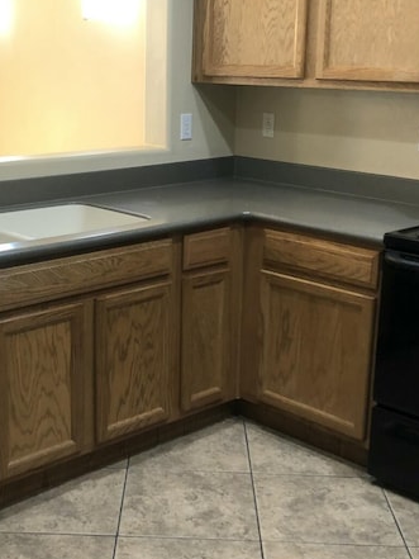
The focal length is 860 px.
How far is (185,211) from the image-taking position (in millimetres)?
3308

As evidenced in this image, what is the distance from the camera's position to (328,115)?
3.71 metres

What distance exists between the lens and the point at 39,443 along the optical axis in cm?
285

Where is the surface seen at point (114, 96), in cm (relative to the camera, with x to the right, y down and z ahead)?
(-50, -96, 449)

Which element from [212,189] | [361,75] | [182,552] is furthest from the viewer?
[212,189]

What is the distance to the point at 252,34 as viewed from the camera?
3535 millimetres

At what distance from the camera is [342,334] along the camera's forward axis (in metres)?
3.14

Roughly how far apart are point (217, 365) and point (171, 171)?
0.94 m

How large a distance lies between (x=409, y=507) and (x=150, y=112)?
1978mm

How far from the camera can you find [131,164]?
12.0ft

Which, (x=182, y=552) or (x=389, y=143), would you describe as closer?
(x=182, y=552)

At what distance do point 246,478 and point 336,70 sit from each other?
1.56 meters

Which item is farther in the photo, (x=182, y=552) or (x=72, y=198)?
(x=72, y=198)

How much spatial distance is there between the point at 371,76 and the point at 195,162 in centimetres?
102

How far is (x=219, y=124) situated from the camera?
13.1 ft

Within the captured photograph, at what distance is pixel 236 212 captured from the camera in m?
3.32

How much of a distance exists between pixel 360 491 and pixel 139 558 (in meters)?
0.88

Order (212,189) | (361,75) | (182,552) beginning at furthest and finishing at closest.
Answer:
(212,189) → (361,75) → (182,552)

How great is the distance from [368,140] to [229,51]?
2.28ft

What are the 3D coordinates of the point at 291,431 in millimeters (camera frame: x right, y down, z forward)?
(326, 606, 3466)

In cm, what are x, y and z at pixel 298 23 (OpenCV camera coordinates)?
(34, -100, 336)

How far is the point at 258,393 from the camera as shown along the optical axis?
348cm
